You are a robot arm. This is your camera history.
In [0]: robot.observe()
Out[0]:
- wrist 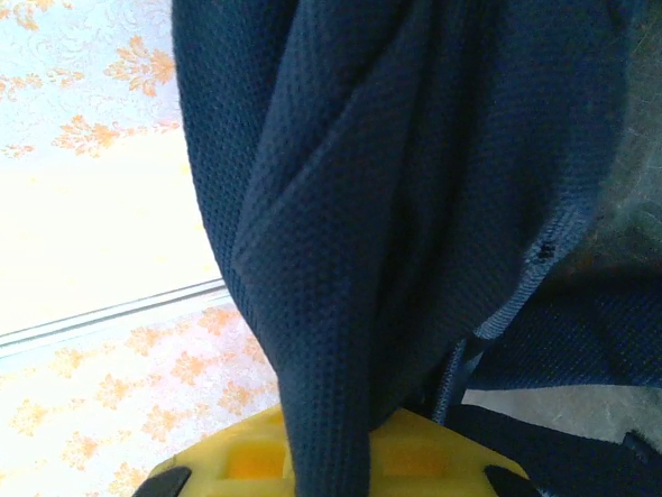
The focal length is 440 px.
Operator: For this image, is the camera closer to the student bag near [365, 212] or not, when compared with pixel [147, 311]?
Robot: Yes
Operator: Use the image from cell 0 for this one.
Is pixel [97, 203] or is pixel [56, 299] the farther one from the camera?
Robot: Pixel [56, 299]
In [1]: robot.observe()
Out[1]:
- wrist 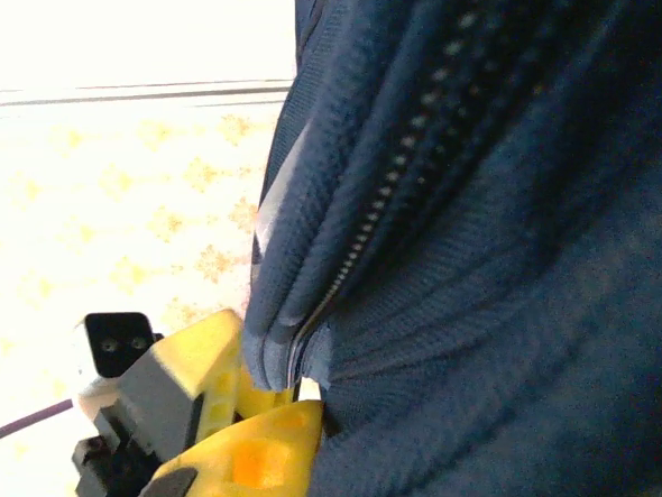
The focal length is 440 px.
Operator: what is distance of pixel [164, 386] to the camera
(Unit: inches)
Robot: 7.3 inches
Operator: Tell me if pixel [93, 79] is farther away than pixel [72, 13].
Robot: Yes
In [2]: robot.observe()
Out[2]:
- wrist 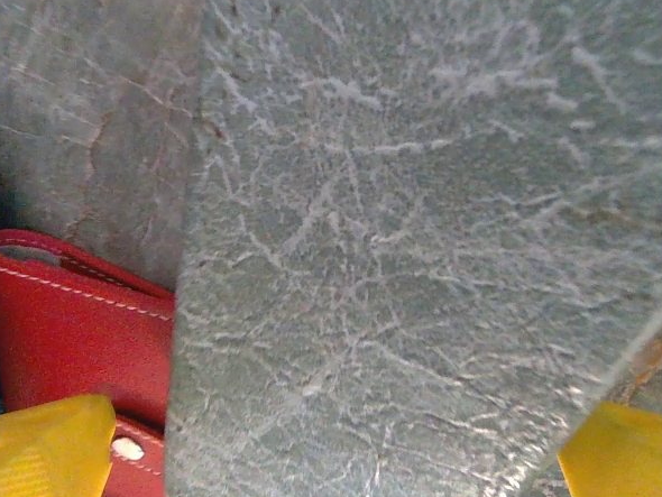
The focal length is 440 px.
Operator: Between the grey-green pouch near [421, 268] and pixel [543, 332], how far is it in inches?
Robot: 0.7 inches
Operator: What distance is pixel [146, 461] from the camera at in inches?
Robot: 5.1 inches
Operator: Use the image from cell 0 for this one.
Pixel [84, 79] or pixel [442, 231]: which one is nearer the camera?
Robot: Pixel [442, 231]
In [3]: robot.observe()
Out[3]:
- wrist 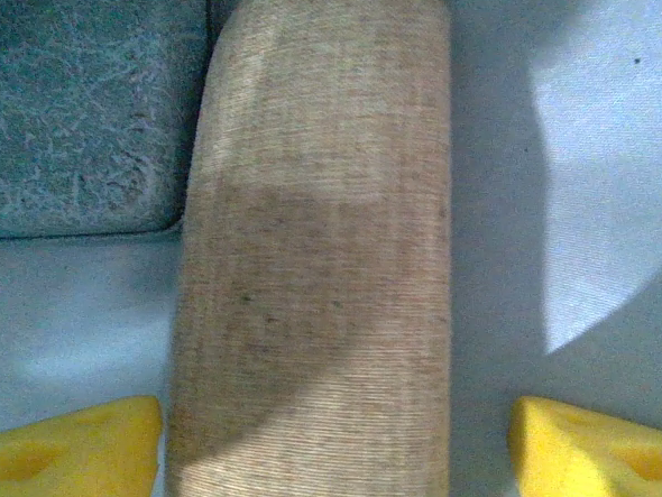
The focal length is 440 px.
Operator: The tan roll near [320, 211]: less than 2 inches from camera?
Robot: No
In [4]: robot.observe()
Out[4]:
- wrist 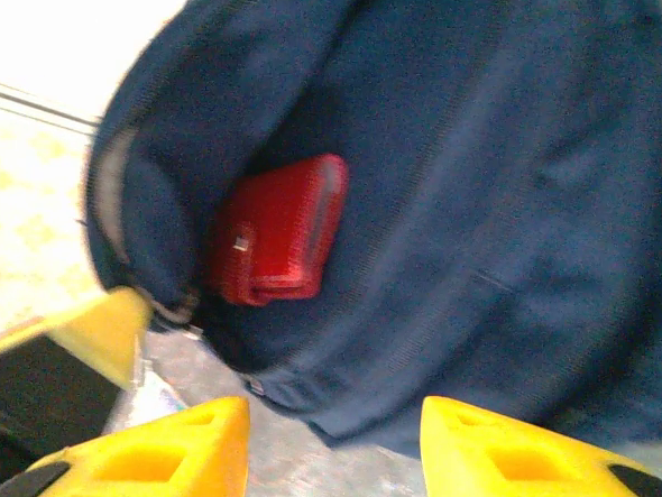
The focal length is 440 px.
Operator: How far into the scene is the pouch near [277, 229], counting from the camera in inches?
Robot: 9.5 inches
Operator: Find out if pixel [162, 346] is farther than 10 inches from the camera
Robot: Yes
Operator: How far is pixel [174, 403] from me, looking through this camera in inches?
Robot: 19.5 inches
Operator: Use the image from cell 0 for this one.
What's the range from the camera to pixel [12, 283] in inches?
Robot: 22.4 inches
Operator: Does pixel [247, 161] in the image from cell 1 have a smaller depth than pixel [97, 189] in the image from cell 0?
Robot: No
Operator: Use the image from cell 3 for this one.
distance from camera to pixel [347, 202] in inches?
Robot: 3.2 inches
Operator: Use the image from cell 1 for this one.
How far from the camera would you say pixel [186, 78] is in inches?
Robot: 26.0 inches
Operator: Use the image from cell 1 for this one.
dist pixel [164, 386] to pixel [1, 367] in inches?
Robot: 22.5 inches
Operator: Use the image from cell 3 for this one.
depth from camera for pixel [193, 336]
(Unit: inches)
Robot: 3.4 inches
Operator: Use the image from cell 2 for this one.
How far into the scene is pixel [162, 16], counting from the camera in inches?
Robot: 3.5 inches
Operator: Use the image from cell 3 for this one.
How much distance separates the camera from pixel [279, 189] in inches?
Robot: 3.3 inches
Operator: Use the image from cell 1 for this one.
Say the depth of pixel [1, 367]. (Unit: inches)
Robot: 23.6 inches
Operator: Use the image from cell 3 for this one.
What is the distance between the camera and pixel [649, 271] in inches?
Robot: 3.5 inches
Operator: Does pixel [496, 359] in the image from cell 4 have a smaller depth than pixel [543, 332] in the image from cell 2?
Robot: No
